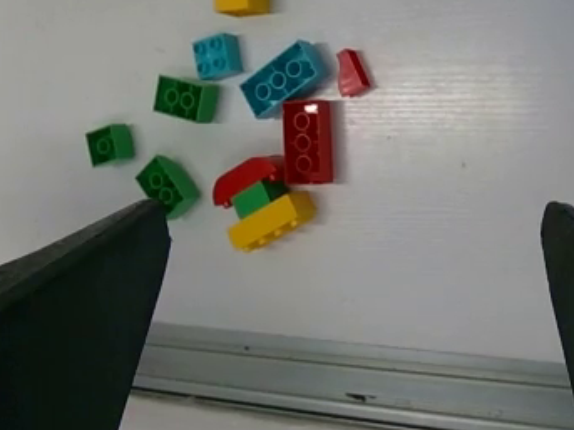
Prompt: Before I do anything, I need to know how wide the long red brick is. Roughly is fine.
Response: I'd estimate 4 centimetres.

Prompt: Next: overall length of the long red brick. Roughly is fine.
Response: Best guess, 6 centimetres.

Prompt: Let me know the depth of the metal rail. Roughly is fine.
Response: Looks like 51 centimetres.

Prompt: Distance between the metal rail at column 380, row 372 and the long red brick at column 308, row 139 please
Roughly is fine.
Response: About 19 centimetres, straight-line.

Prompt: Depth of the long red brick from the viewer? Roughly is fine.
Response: Around 49 centimetres.

